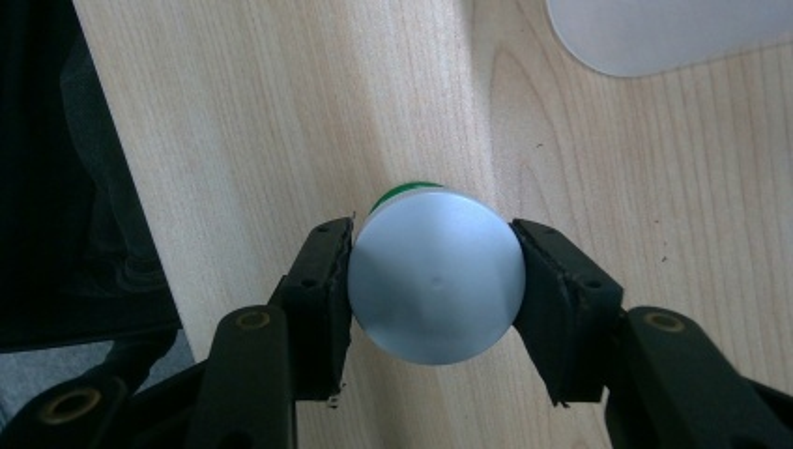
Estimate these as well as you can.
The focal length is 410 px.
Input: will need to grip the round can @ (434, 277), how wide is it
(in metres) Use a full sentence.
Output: Measured across, the round can @ (434, 277) comes to 0.039 m.
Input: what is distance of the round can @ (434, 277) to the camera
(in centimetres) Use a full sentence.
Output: The round can @ (434, 277) appears at a camera distance of 8.6 cm.
